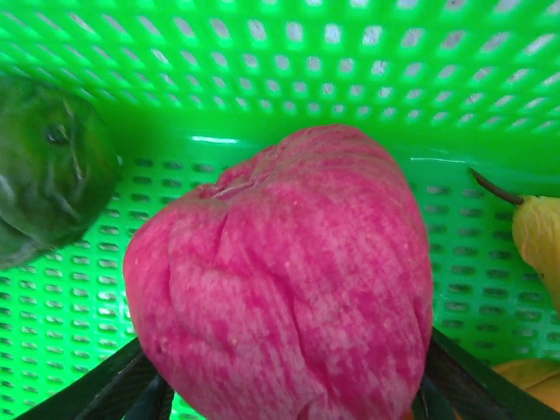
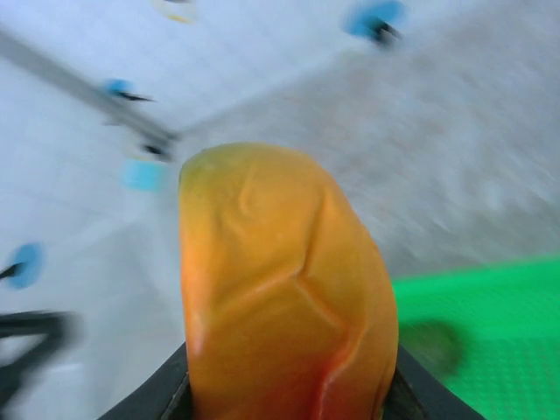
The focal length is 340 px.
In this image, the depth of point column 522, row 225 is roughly 334 millimeters.
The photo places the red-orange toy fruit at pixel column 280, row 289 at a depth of 70 millimeters.
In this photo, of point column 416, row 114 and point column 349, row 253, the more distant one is point column 416, row 114.
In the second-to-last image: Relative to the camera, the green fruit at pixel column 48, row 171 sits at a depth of 84 millimeters.
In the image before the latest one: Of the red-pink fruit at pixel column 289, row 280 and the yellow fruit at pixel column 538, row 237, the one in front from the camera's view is the red-pink fruit.
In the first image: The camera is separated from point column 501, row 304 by 120 millimeters.
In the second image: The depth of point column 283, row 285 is 70 millimeters.
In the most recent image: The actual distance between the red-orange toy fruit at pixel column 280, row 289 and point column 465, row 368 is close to 330 millimeters.
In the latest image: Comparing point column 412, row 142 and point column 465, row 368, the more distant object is point column 412, row 142.
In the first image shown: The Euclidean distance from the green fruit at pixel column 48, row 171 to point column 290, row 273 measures 66 millimeters.
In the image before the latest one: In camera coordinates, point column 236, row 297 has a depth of 65 millimeters.
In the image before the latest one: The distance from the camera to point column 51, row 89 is 90 millimeters.
